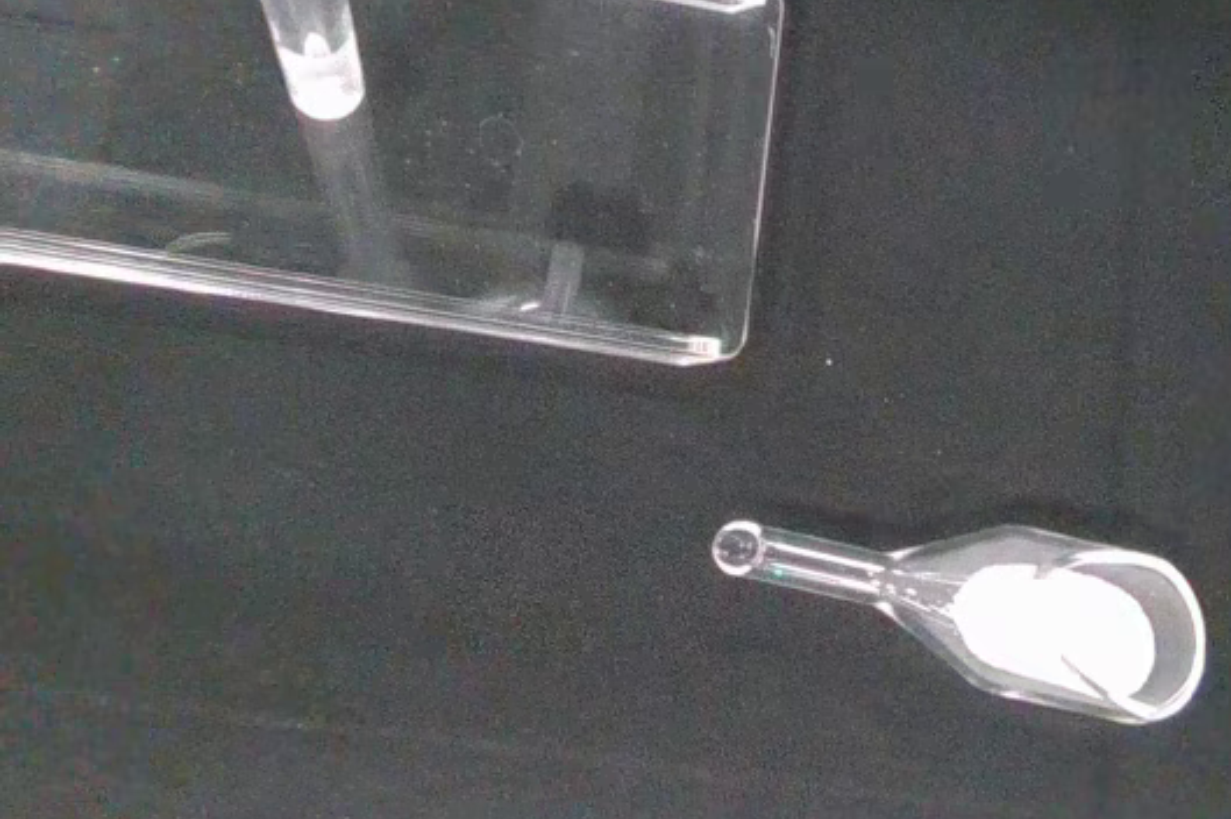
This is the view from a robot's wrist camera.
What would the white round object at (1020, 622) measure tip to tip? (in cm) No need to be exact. ~4 cm
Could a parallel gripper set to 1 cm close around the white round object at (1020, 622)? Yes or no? No
